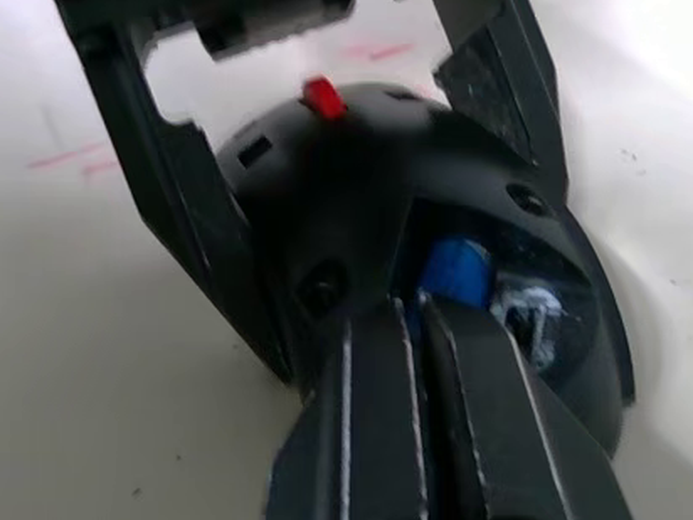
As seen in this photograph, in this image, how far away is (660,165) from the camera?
15.6cm

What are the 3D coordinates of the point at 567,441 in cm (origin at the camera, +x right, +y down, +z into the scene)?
(2.2, 1.8, 6.4)

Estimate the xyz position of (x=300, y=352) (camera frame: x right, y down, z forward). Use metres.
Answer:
(-0.008, 0.016, 0.116)

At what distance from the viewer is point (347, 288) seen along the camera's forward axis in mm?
112

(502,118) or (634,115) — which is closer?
(502,118)

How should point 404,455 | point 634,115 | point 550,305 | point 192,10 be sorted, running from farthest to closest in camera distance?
point 634,115 > point 192,10 > point 550,305 > point 404,455

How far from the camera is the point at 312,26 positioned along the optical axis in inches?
6.08

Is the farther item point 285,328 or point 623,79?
point 623,79

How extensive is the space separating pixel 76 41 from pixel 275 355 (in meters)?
0.065

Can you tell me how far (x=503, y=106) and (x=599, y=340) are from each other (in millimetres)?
55

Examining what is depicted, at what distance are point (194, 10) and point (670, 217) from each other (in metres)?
0.110

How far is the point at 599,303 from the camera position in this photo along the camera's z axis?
0.366 ft

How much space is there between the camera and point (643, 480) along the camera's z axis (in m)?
0.110

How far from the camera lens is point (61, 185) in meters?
0.173

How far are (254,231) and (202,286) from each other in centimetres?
1.6

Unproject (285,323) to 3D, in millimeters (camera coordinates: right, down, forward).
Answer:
(-11, 12, 119)

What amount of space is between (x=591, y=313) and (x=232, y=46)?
0.308ft

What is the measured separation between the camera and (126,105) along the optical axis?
115 millimetres

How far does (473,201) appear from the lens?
115 mm

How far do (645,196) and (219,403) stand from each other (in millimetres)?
105

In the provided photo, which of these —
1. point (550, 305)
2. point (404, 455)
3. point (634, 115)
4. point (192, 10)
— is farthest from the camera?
point (634, 115)

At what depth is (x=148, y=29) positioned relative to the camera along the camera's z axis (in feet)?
0.398
